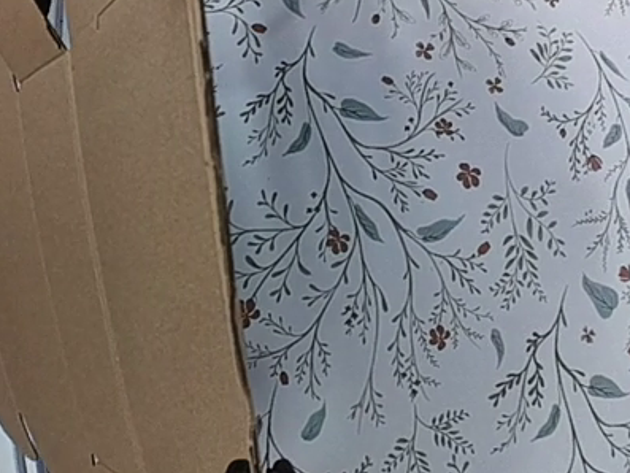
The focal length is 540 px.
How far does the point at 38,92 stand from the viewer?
190mm

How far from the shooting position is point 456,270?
0.34 m

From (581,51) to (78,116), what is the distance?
0.34m

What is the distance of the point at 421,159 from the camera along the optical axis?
348 mm

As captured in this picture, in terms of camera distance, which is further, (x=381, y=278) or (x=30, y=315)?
(x=381, y=278)

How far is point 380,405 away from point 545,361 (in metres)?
0.11

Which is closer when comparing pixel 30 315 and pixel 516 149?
pixel 30 315

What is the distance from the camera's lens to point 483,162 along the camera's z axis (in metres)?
0.34

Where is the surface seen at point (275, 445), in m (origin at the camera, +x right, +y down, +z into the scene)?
(-0.023, 0.133, 0.329)

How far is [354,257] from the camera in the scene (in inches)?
13.48

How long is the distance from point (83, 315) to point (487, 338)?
9.48 inches

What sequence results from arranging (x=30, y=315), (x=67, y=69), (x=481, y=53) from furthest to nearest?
(x=481, y=53), (x=30, y=315), (x=67, y=69)

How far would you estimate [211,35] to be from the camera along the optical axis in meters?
0.37

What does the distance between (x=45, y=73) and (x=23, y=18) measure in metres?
0.03

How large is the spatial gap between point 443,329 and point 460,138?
12.4 centimetres

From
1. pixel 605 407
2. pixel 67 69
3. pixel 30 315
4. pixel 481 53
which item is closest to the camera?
pixel 67 69

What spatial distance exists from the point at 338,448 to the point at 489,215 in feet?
0.58

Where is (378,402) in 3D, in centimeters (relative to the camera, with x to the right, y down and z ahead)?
(4.1, 10.4, 32.8)

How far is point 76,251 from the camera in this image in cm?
19.7

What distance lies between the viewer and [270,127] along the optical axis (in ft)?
1.18

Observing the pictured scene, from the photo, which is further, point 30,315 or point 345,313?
point 345,313

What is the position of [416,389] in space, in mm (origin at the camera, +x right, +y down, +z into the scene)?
(65, 96, 328)

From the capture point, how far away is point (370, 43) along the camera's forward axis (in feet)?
1.19
